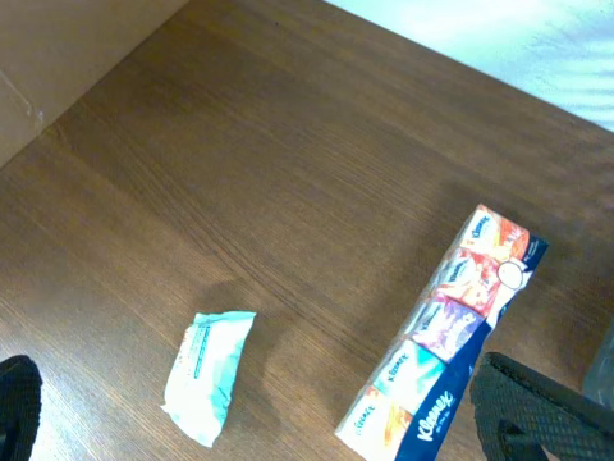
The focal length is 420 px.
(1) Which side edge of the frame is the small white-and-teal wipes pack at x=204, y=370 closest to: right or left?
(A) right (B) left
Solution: B
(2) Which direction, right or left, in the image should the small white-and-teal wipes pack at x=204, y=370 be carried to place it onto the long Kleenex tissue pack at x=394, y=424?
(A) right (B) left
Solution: A
